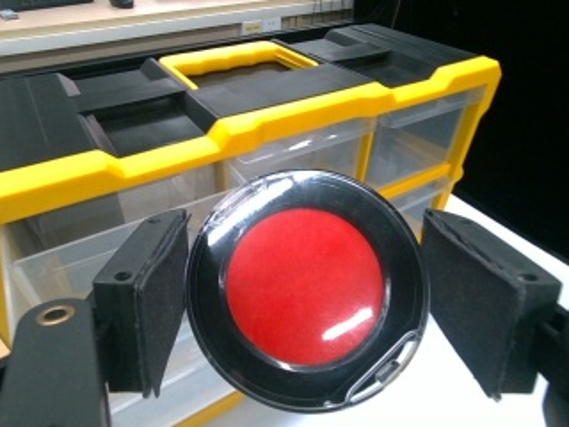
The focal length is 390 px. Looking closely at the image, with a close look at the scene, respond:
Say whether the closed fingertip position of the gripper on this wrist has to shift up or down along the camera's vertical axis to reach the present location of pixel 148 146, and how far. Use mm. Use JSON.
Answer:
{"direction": "up", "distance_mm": 45}

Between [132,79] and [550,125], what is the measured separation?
3.733 feet

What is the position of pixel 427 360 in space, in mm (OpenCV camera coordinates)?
(167, 172, 461)

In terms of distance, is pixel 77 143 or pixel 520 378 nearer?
pixel 520 378

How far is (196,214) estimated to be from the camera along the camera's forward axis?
20.5cm

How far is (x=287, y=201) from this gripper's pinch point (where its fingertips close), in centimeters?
2.7

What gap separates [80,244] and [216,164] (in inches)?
3.48

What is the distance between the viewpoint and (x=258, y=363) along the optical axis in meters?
0.077

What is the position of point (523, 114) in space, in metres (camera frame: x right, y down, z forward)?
(0.675, -0.280, 1.123)

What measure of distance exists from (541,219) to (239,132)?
121.1 centimetres

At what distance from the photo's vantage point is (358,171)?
1.047 feet

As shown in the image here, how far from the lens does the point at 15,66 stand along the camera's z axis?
1136mm

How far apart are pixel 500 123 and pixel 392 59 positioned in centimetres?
102.3

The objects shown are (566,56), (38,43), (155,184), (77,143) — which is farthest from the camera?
(38,43)

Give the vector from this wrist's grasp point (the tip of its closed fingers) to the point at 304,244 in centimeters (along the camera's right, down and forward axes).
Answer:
(0.1, -0.1, -2.8)

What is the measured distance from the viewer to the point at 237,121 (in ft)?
0.722

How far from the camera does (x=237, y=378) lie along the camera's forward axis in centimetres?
7.6

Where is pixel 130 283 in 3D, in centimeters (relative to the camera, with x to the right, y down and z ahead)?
(-2.6, 1.2, 6.5)

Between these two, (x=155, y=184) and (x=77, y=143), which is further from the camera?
(x=155, y=184)

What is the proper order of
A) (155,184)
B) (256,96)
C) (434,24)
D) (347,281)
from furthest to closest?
1. (434,24)
2. (256,96)
3. (155,184)
4. (347,281)

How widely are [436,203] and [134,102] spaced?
1.055 feet

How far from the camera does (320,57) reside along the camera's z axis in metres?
0.322

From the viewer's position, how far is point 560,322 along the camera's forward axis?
0.070 m

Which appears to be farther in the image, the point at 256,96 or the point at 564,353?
the point at 256,96

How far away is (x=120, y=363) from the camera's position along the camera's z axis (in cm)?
6.7

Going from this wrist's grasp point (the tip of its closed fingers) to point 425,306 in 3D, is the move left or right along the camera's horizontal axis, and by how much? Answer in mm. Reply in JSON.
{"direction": "right", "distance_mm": 27}
